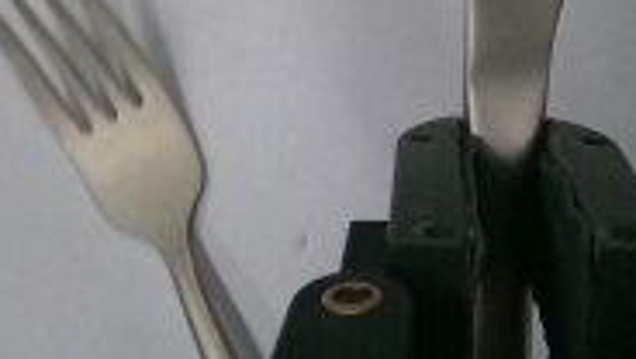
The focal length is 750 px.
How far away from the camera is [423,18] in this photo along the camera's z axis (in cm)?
15.0

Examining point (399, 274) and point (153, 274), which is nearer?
point (399, 274)

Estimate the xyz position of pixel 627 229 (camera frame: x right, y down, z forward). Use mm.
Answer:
(30, 5, 71)

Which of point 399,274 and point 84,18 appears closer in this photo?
point 399,274

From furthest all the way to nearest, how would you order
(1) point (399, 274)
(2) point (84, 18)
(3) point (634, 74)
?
1. (2) point (84, 18)
2. (3) point (634, 74)
3. (1) point (399, 274)

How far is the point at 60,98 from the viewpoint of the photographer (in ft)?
0.53

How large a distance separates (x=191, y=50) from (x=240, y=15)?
12 mm

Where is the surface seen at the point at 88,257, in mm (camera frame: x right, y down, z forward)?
(-44, 15, 157)

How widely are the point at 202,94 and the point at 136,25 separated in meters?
0.02

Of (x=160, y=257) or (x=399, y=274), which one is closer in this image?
(x=399, y=274)

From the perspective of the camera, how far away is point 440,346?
74 mm

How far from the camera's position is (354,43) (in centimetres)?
15.2

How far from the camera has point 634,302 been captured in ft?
0.23

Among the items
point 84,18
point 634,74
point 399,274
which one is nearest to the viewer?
point 399,274

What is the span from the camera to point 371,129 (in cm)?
14.9

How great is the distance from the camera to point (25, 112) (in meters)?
0.16

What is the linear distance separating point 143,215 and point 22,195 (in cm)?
2.6

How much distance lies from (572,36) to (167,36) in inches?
3.26

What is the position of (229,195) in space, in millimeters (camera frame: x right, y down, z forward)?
(-17, 3, 153)

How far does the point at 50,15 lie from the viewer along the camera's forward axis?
0.543 feet

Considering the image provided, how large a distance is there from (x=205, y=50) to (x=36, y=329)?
6.4cm

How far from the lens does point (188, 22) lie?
15.9cm
